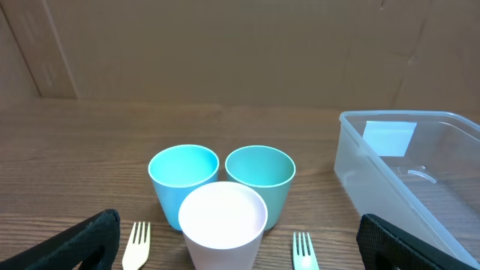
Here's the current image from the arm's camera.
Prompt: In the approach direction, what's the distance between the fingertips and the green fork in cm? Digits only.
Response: 10.6

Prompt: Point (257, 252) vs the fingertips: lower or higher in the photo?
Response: lower

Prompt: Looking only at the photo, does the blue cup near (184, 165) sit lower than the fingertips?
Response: no

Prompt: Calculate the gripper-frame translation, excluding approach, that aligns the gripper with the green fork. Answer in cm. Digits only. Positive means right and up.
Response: [+6.5, -16.2]

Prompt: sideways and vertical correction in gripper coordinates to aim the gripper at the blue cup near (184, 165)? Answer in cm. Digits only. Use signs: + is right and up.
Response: [-7.0, -9.4]

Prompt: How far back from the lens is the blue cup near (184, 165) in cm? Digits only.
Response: 30.3

